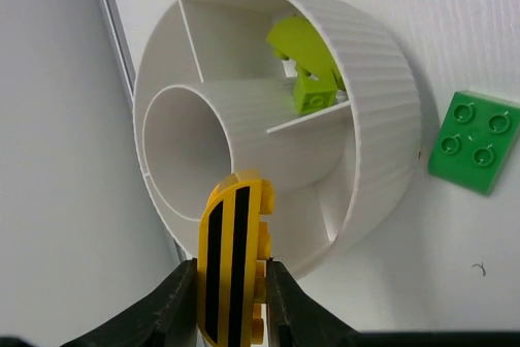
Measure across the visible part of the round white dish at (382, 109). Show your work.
Physical size ≈ 16.0 cm
Edge pixels: (133, 96), (417, 159)
Size in pixels = √((417 − 133)² + (159 − 96)²) = 291 px
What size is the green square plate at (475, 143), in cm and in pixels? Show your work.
Physical size ≈ 4.4 cm
Edge pixels: (460, 185), (495, 97)
Size in pixels = √((495 − 460)² + (185 − 97)²) = 95 px
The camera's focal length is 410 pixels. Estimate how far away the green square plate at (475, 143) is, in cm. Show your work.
Depth = focal length × physical size / size in pixels = 410 × 4.4 / 95 = 19.0 cm
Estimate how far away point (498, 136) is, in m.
0.185
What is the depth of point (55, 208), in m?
0.381
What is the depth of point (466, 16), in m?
0.195
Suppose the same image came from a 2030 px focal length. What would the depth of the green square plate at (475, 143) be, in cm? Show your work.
Depth = focal length × physical size / size in pixels = 2030 × 4.4 / 95 = 94.0 cm
